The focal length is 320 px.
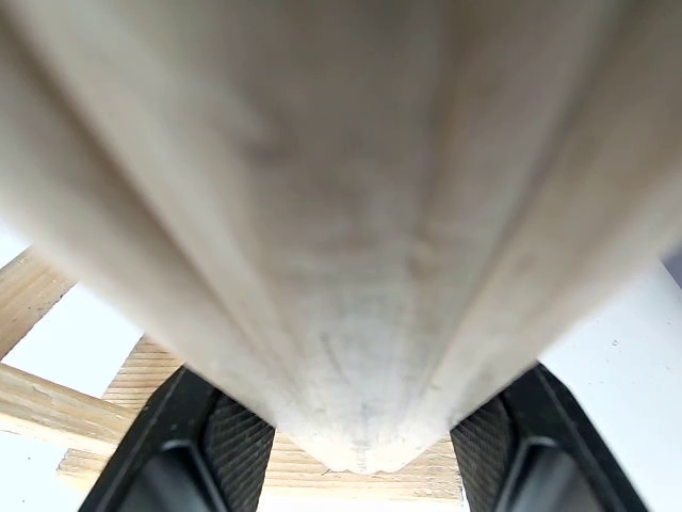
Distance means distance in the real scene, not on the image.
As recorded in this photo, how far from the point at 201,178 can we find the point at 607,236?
5.4cm

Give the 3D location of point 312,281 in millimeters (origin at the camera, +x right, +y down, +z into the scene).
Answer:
(-5, 1, 43)

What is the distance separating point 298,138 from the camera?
34mm

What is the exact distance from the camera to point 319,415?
69 millimetres

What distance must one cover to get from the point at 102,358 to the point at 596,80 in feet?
1.091

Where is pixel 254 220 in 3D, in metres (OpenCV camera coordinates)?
(-0.012, -0.007, 0.039)

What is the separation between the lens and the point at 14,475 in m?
0.200

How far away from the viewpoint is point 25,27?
3.1 cm

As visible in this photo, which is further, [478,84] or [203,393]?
[203,393]

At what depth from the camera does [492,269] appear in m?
0.043

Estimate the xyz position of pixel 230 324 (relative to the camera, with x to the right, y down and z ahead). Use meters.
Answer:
(-0.019, 0.008, 0.051)

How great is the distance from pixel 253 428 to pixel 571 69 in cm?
7.8

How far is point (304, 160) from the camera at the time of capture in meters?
0.035

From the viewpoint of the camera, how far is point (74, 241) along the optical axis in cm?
4.3

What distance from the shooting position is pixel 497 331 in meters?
0.051

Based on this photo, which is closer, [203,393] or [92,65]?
[92,65]

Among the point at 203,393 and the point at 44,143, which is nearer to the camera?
the point at 44,143

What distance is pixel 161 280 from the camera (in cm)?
4.7

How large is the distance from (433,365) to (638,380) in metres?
0.244
